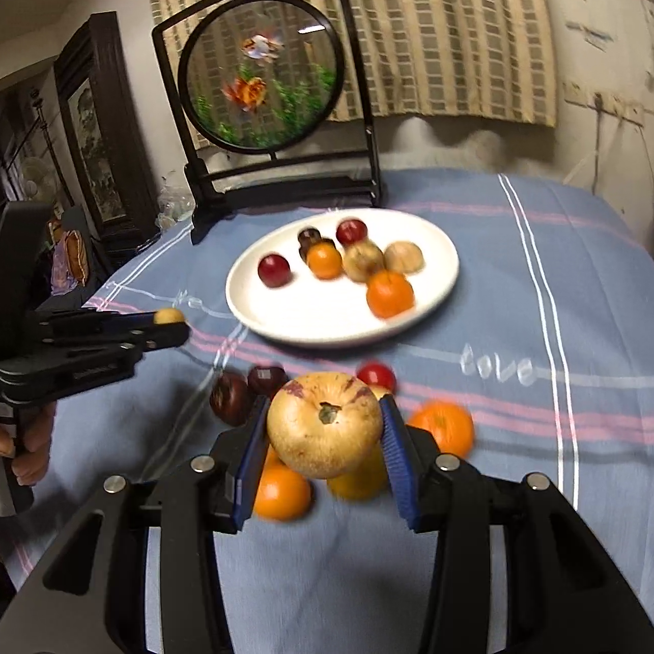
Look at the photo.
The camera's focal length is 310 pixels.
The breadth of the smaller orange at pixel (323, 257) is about 4 centimetres.
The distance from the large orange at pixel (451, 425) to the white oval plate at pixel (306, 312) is 19 centimetres.
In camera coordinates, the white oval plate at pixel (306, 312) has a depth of 32 centimetres.
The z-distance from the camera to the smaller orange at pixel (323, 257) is 33 centimetres.
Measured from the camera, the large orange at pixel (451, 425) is 17 centimetres away.
